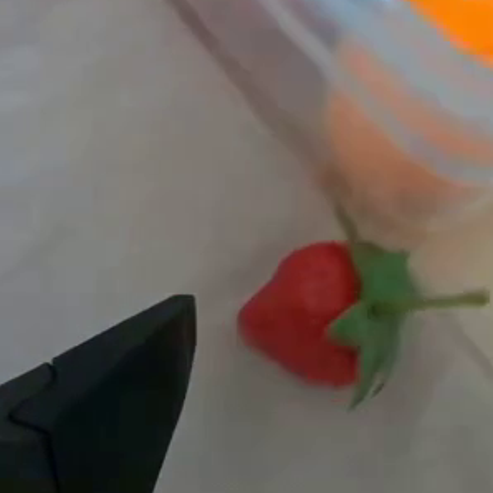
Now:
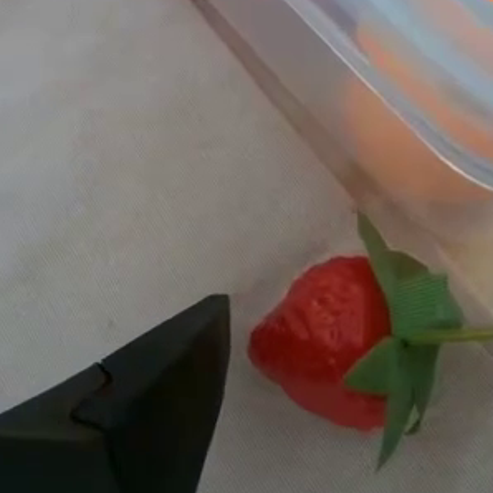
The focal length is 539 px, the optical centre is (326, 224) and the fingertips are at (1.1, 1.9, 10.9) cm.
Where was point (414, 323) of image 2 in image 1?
[381, 291]
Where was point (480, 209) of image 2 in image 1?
[441, 199]
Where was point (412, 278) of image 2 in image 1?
[381, 256]
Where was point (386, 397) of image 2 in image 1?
[358, 351]
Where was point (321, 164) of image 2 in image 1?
[303, 165]
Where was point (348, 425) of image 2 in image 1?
[325, 380]
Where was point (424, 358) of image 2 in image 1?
[394, 317]
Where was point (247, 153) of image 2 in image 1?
[236, 155]
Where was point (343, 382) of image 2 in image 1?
[321, 341]
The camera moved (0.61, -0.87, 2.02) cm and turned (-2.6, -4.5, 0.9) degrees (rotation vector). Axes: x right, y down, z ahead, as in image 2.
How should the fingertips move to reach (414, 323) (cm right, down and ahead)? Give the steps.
In image 1: (381, 291)
Lens distortion: small
Without the rotation = (381, 291) rotated by (2.6, 4.5, -0.9) degrees = (425, 266)
Disparity in y = 266 - 323 = -57 px
Pixels from centre = 266 - 224 = 42 px
Depth = (focal length · move down - pixels from centre · move ahead) / disparity = (539 · (-0.87) - 42 · 2.02) / (-57) = (-468.93 - 84.84) / (-57) = -553.77 / (-57) = 9.7 cm
Right of the camera = (x - centre x) · depth / focal length = (414 - 326) · 9.7 / 539 = 1.6 cm
Down from the camera = (y - centre y) · depth / focal length = (323 - 224) · 9.7 / 539 = 1.8 cm
From the fingertips = (right, down, depth) - fingertips = (1.6, 1.8, 9.7) - (1.1, 1.9, 10.9) = (0.5, -0.1, -1.2) cm
Between the fingers? yes
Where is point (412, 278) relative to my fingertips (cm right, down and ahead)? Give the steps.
In image 1: (381, 256)
Lens distortion: small
Without the rotation = (381, 256) rotated by (2.6, 4.5, -0.9) degrees = (424, 231)
Disparity in y = 231 - 278 = -47 px
Pixels from centre = 231 - 224 = 7 px
Depth = (focal length · move down - pixels from centre · move ahead) / disparity = (539 · (-0.87) - 7 · 2.02) / (-47) = (-468.93 - 14.14) / (-47) = -483.07 / (-47) = 10.3 cm
Right of the camera = (x - centre x) · depth / focal length = (412 - 326) · 10.3 / 539 = 1.6 cm
Down from the camera = (y - centre y) · depth / focal length = (278 - 224) · 10.3 / 539 = 1.0 cm
From the fingertips = (right, down, depth) - fingertips = (1.6, 1.0, 10.3) - (1.1, 1.9, 10.9) = (0.5, -0.9, -0.6) cm
Between the fingers? yes
